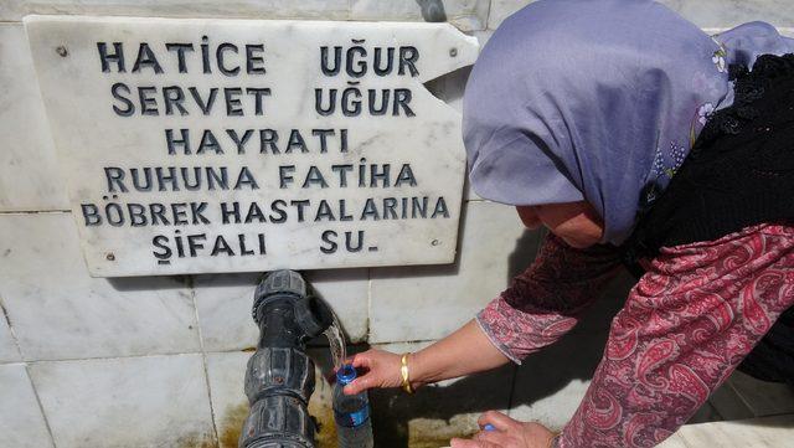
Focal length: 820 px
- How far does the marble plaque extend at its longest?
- 560 mm.
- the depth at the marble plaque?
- 1109 mm.
